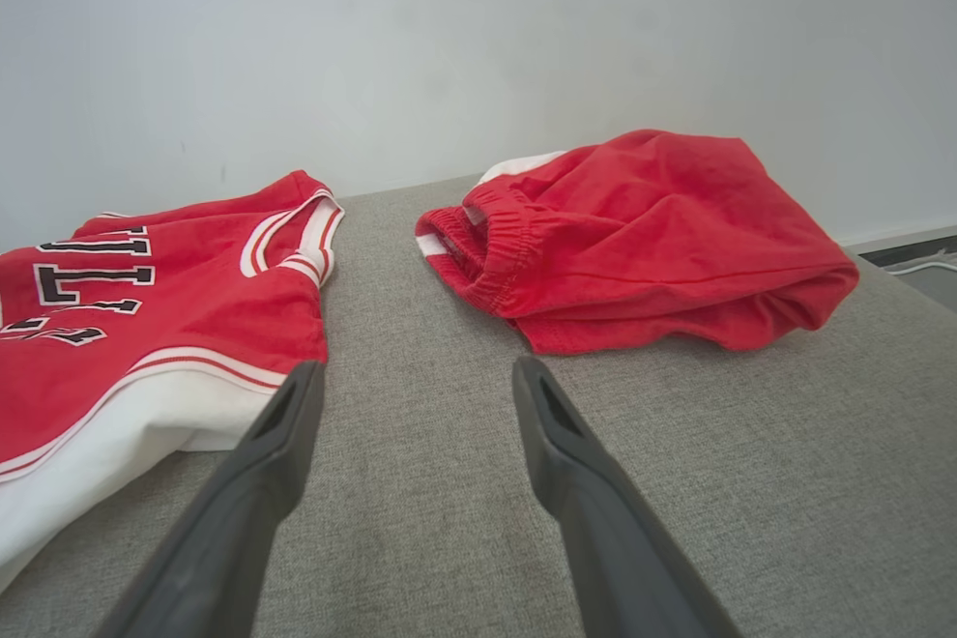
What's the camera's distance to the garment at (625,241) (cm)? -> 19.6
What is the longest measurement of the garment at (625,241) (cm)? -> 18.7
